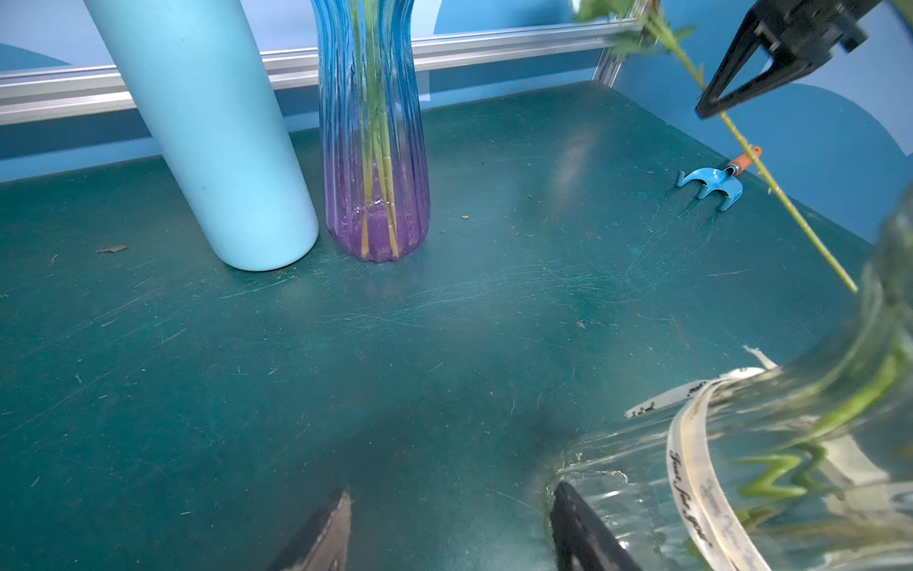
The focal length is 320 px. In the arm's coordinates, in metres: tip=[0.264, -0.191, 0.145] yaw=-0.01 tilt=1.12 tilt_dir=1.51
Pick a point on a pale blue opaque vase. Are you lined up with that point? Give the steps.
Pale blue opaque vase: at (182, 46)
Going straight down, the gripper lands at: (430, 526)
Offset right in the picture ≈ -0.149 m
Offset up in the picture ≈ 0.192 m
Picture right, in the arm's axes = (cos(yaw), sin(yaw)) = (cos(-0.01), sin(-0.01)) = (1.000, -0.010)
Picture up, in the arm's axes = (-sin(yaw), cos(yaw)) = (0.010, 1.000)
Move = offset right × picture right + offset up × picture up = -0.149 × (1.000, -0.010) + 0.192 × (0.010, 1.000) = (-0.147, 0.193) m
Goal = tip + move = (0.264, -0.191) + (-0.147, 0.193) = (0.117, 0.002) m
Length of the move = √((-0.147)² + 0.193²) = 0.243 m
Lined up (within 0.02 m)? 0.243 ≥ 0.02, so no
